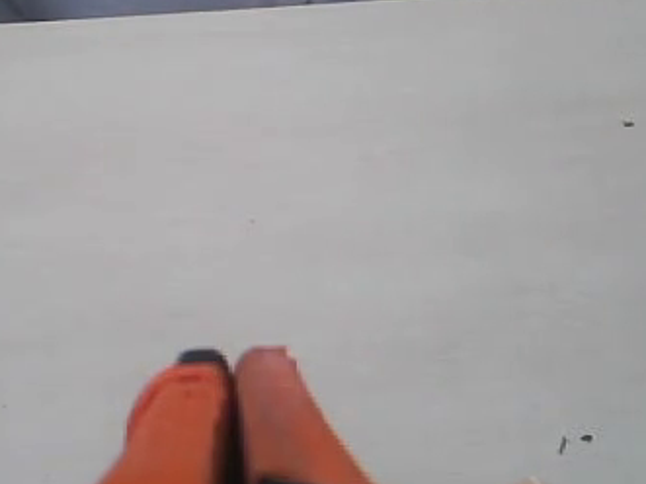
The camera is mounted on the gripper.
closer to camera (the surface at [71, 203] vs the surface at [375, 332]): The surface at [375, 332].
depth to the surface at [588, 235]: 0.46 meters.
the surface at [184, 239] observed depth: 0.45 meters.
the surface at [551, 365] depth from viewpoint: 0.40 meters.
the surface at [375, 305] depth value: 0.42 meters.
